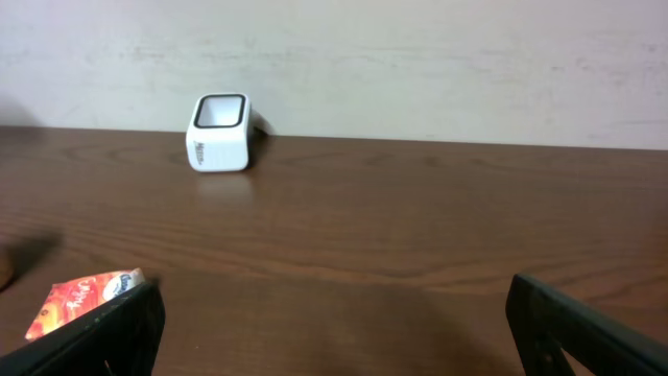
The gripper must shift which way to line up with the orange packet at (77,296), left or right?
Left

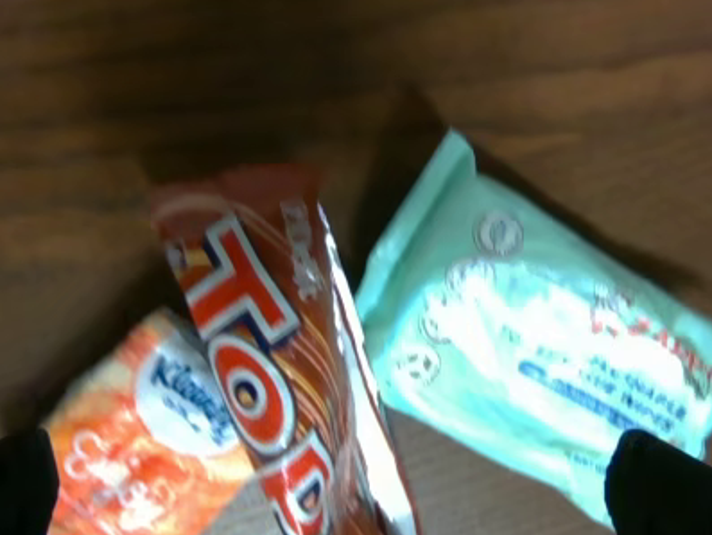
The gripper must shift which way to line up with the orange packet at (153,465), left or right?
Left

